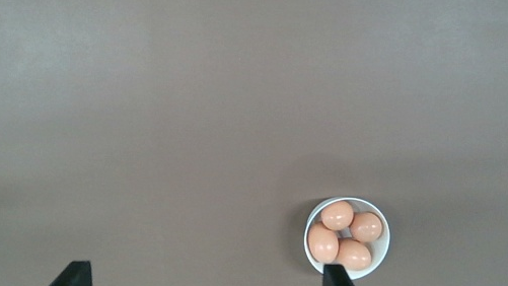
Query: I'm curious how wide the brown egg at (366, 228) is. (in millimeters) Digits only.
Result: 42
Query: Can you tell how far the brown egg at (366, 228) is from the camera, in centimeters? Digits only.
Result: 53.8
